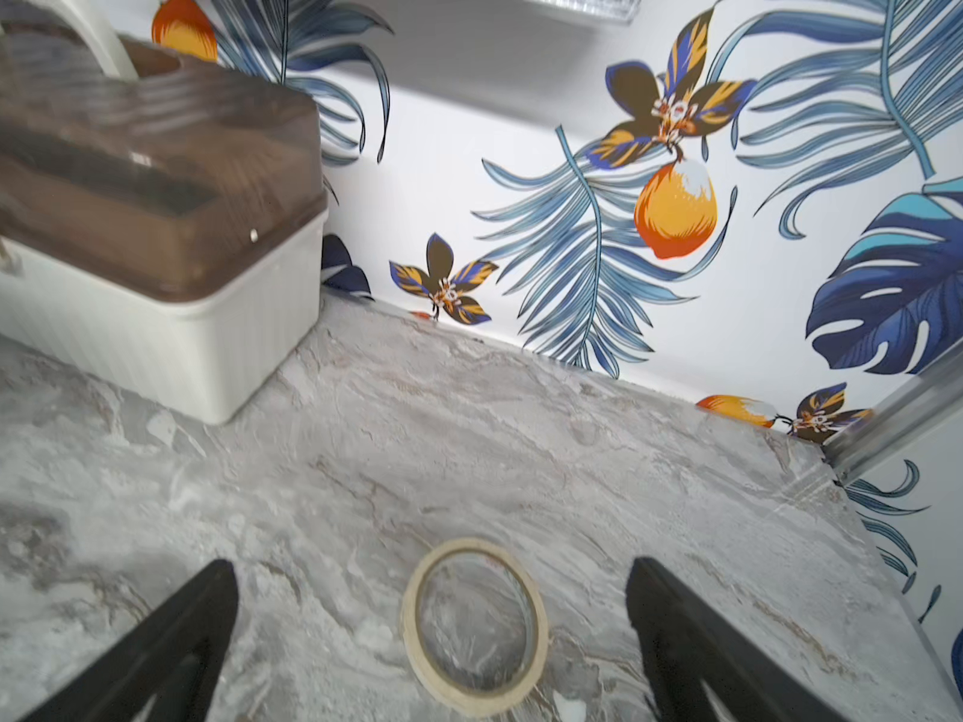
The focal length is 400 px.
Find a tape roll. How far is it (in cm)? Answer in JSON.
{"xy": [505, 698], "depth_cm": 24.7}
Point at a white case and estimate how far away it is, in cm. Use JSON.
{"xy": [192, 354], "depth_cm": 29.0}
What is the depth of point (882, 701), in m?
0.298
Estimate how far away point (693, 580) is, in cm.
33.1
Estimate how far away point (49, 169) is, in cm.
23.8
